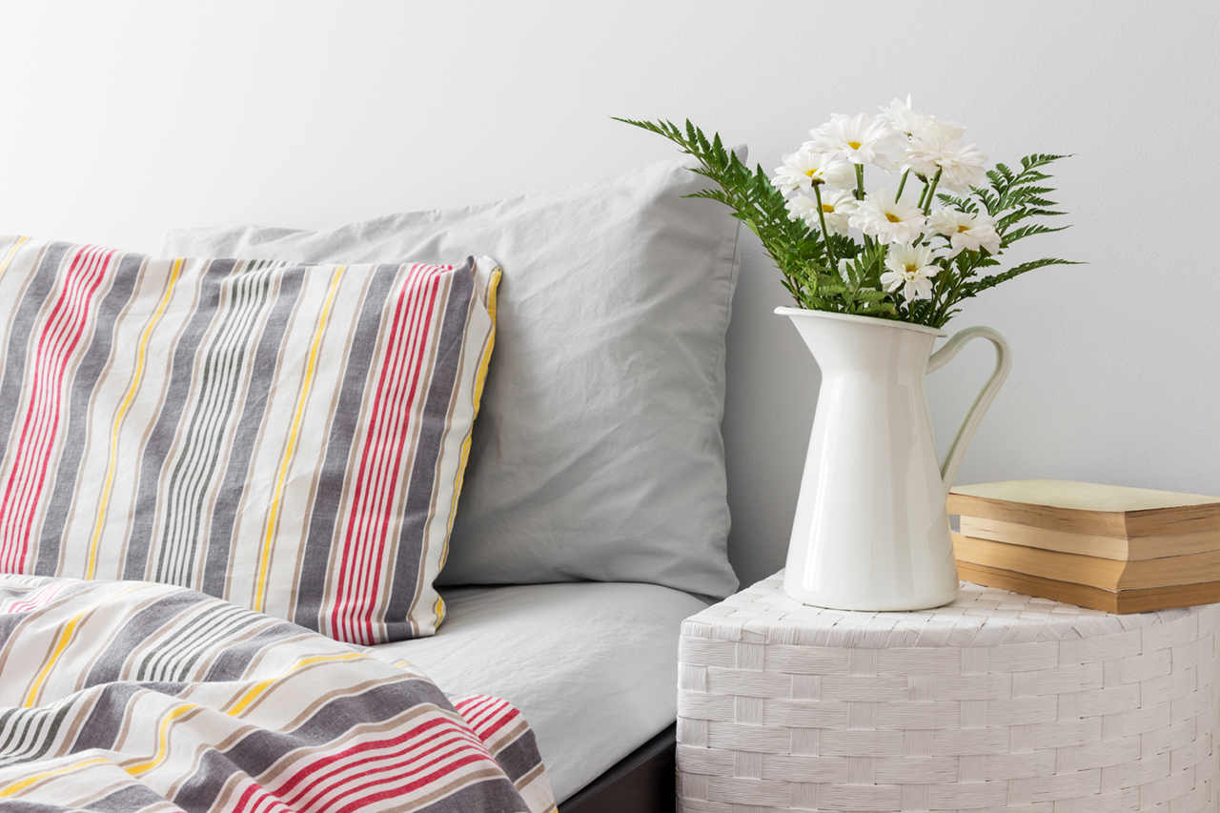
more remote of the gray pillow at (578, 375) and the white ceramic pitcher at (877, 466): The gray pillow
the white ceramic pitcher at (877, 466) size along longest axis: 23 cm
